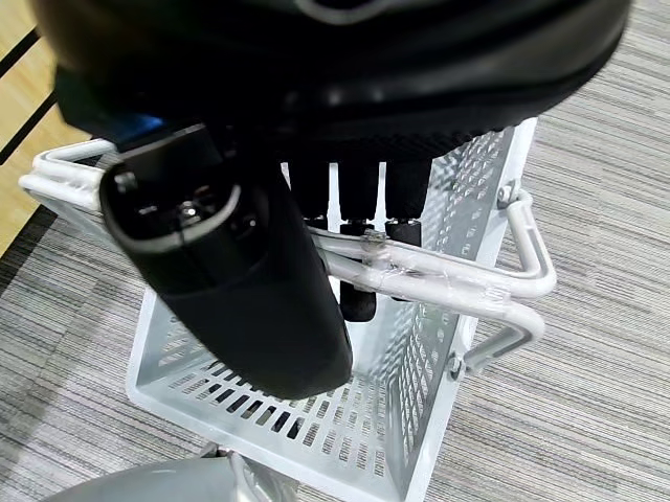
### Please report the distance between the lens and the spot at <236, 358>. (in mm) A rough figure will do.
approximately 64 mm

### How far from the camera would you say the spot at <25, 304> is (mm)? A rough figure will do.
approximately 642 mm

### What's the depth to the spot at <487, 254> (mm)? A rough figure will do.
approximately 237 mm

### which one closer to camera, the spot at <382, 127> or the spot at <18, 94>?
the spot at <382, 127>

### Which has the lower depth value, the spot at <602, 231> or the spot at <63, 465>?
the spot at <63, 465>

### how far the spot at <18, 94> from the spot at <487, 254>
(in mm) A rough figure will do.
approximately 752 mm

### If you measured straight from the spot at <602, 231> to the spot at <63, 465> with a ruler, what would you get (mm)? A rough figure will do.
approximately 1164 mm

